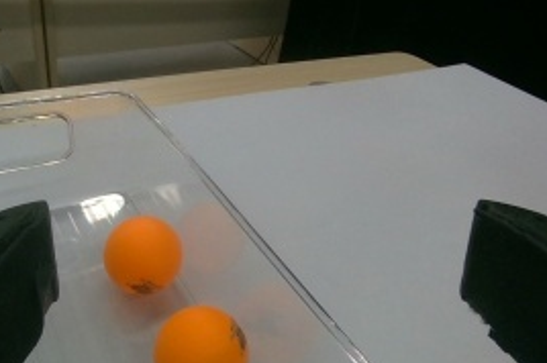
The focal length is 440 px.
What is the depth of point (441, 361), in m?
0.236
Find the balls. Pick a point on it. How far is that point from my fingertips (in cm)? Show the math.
Where the fingertips would meet: pixel (252, 221), depth ≈ 11.4 cm
Balls: pixel (143, 255), depth ≈ 21.5 cm
Forward = object depth − fingertip depth = 21.5 − 11.4 = 10.1 cm
Right of the fingertips ≈ -4.4 cm
Down from the fingertips ≈ 2.4 cm
Distance = √(forward² + right² + down²) = √(10.1² + (-4.4)² + 2.4²) = 11.3 cm
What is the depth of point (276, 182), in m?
0.345
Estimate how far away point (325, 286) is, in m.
0.266
